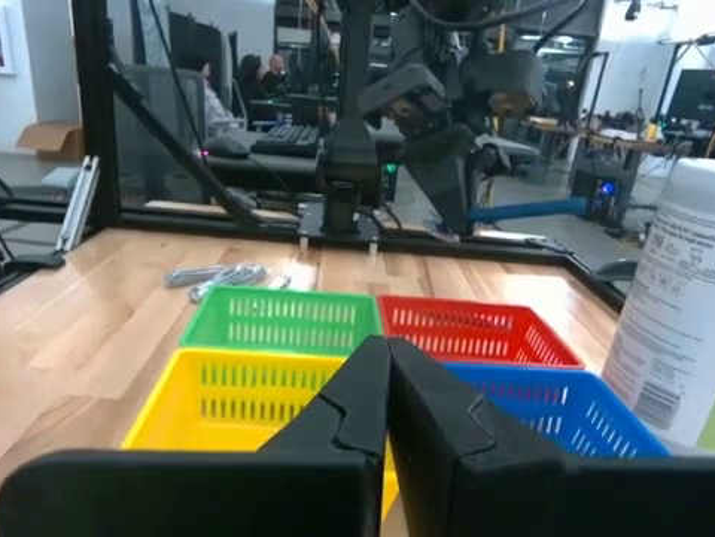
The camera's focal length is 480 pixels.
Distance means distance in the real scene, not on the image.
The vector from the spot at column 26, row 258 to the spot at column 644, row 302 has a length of 25.8 inches.
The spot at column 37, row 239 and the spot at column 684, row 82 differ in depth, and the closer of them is the spot at column 37, row 239.
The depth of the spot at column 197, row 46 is 152.0 inches.
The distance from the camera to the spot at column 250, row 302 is 17.5 inches.
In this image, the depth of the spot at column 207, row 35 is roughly 152.2 inches.
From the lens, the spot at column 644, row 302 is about 14.5 inches away.
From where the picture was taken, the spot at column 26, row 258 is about 22.6 inches away.
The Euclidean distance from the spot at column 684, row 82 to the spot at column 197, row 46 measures 154.4 inches.
